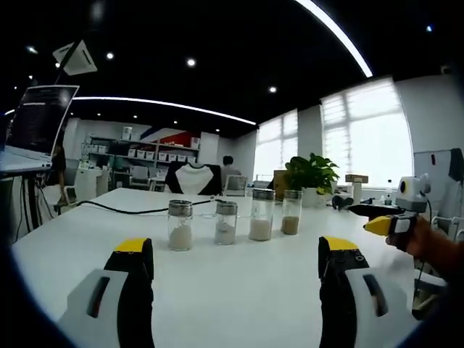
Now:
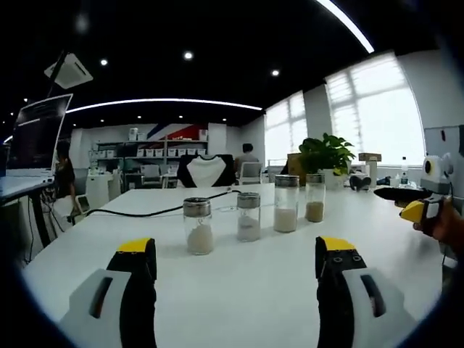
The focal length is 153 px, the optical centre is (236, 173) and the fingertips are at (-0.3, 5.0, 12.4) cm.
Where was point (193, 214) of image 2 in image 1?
[176, 214]
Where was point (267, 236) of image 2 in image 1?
[242, 242]
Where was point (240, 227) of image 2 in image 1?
[217, 231]
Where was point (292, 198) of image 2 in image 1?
[268, 210]
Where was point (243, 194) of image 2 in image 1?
[223, 202]
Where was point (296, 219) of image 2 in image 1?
[270, 230]
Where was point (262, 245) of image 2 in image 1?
[237, 250]
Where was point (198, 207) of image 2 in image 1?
[182, 207]
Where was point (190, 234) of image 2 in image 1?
[172, 232]
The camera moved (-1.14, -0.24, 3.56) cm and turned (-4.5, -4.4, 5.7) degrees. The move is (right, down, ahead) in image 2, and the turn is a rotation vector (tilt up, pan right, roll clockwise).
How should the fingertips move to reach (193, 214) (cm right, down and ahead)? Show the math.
Same point in image 1: (176, 214)
Lens distortion: small
With the camera's turn undone = (176, 214) rotated by (4.5, 4.4, -5.7) degrees = (194, 205)
Disparity in y = 205 − 214 = -9 px, too small to triangulate
Estimated depth ≈ 21.6 cm
Right of the camera ≈ -6.5 cm
Down from the camera ≈ 6.2 cm
Offset = (right, down, depth) − fingertips = (-6.5, 6.2, 21.6) − (-0.3, 5.0, 12.4) = (-6.2, 1.2, 9.2) cm
If I closed now, would that point be between the fingertips? no
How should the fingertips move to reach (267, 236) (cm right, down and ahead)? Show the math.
Same point in image 1: (242, 242)
Lens distortion: small
With the camera's turn undone = (242, 242) rotated by (4.5, 4.4, -5.7) degrees = (260, 227)
Disparity in y = 227 − 236 = -9 px, too small to triangulate
Estimated depth ≈ 28.9 cm
Right of the camera ≈ 6.4 cm
Down from the camera ≈ 12.9 cm
Offset = (right, down, depth) − fingertips = (6.4, 12.9, 28.9) − (-0.3, 5.0, 12.4) = (6.7, 7.9, 16.5) cm
If I closed now, would that point be between the fingertips? no
